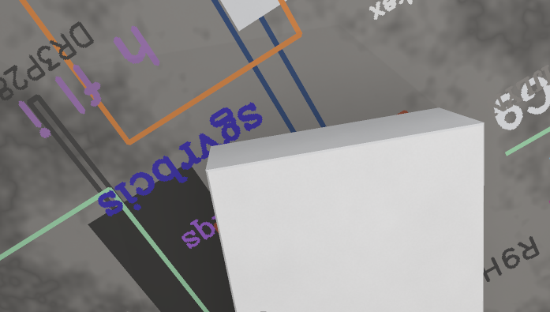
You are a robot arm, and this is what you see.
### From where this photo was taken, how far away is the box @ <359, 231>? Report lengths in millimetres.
Depth: 182 mm.

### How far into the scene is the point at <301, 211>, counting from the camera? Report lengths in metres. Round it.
0.18 m, roughly.

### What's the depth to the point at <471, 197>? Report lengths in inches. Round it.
Roughly 7 in.

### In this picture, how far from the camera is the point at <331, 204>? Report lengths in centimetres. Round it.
The depth is 18 cm.

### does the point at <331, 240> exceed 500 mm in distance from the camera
No

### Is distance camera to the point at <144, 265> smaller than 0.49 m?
Yes

